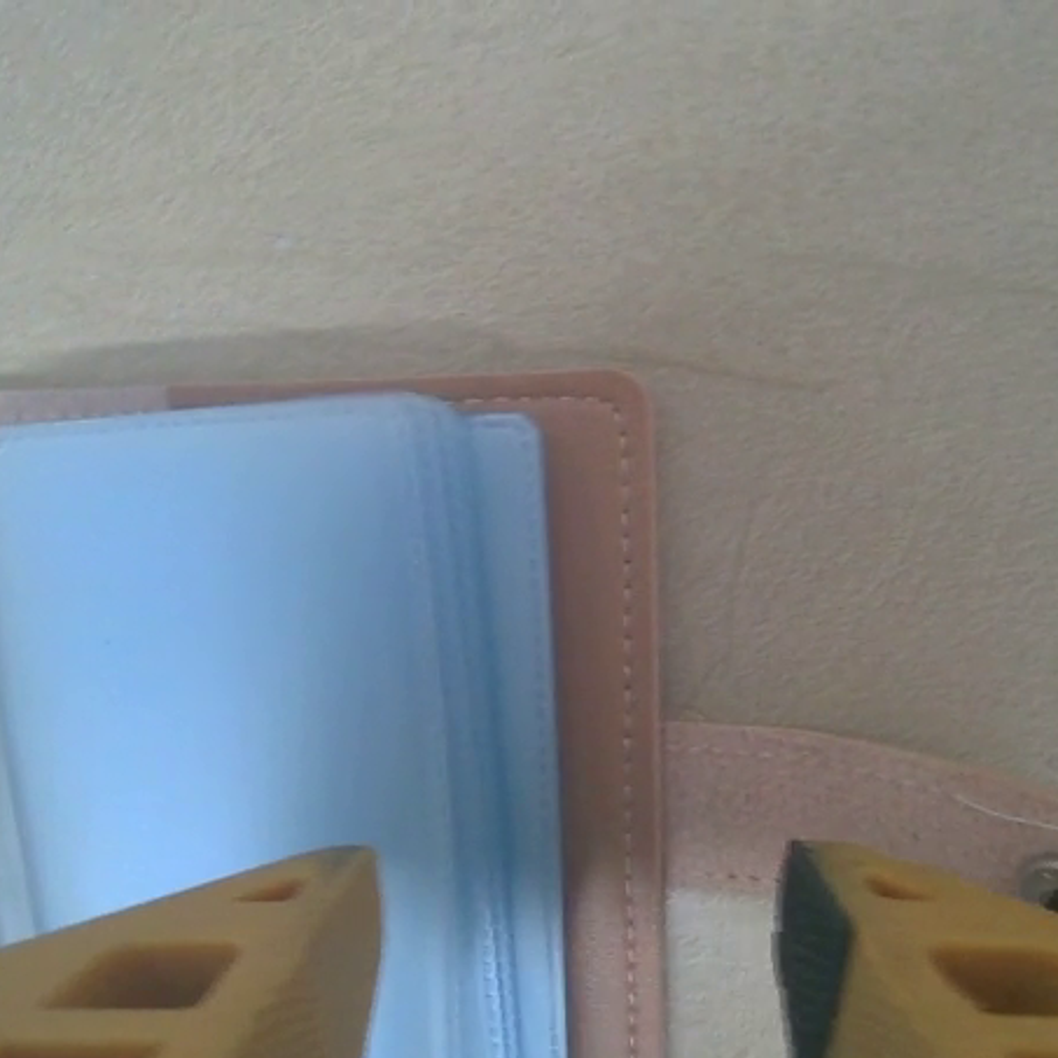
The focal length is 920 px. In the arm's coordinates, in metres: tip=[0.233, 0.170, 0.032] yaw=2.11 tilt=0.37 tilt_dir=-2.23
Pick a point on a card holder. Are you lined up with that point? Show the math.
Card holder: at (251, 641)
Going straight down, the gripper lands at: (610, 812)
Offset right in the image ~ -0.039 m
Offset up in the image ~ 0.022 m
Image right, in the arm's axes = (cos(yaw), sin(yaw)) = (cos(2.11), sin(2.11)) = (-0.513, 0.858)
Image up, in the arm's axes = (-sin(yaw), cos(yaw)) = (-0.858, -0.513)
Move = offset right * image right + offset up * image up = -0.039 * (-0.513, 0.858) + 0.022 * (-0.858, -0.513) = (0.001, -0.045) m
Goal = tip + move = (0.233, 0.170) + (0.001, -0.045) = (0.234, 0.125) m
Distance to move = sqrt(0.001**2 + (-0.045)**2) = 0.045 m
Lined up (within 0.02 m)? 0.045 >= 0.02, so no
